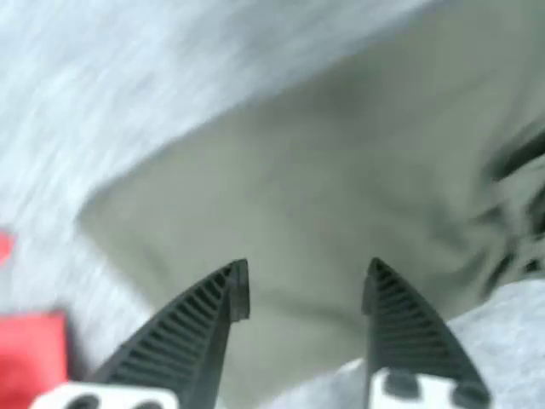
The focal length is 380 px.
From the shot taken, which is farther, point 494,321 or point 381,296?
point 494,321

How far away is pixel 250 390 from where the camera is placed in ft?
0.81

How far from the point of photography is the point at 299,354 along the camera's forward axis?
238mm

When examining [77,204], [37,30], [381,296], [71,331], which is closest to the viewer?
[381,296]

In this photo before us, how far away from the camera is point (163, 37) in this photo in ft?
0.62

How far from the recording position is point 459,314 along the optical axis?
8.97 inches

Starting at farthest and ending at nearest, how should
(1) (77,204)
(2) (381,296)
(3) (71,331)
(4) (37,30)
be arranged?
(3) (71,331) → (1) (77,204) → (4) (37,30) → (2) (381,296)

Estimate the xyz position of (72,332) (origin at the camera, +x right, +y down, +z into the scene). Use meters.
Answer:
(-0.121, 0.078, 0.236)

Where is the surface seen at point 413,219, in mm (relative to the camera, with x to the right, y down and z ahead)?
(78, 8, 211)

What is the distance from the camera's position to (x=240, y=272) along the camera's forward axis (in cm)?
12.5

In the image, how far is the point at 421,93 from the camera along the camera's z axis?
19.2 cm

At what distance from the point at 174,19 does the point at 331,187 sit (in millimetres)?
114

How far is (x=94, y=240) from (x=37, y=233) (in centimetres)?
3.2

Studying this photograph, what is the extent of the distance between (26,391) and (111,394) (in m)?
0.22

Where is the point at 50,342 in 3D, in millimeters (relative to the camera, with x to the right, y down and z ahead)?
(-128, 80, 225)

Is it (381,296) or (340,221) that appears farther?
(340,221)

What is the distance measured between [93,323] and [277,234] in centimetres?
12.6

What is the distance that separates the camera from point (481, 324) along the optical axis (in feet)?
0.75

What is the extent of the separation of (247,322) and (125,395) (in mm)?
165

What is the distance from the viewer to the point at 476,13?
0.596 ft

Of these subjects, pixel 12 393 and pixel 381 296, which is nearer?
pixel 381 296

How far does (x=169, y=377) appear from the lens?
82 mm

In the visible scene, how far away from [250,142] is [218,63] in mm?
42
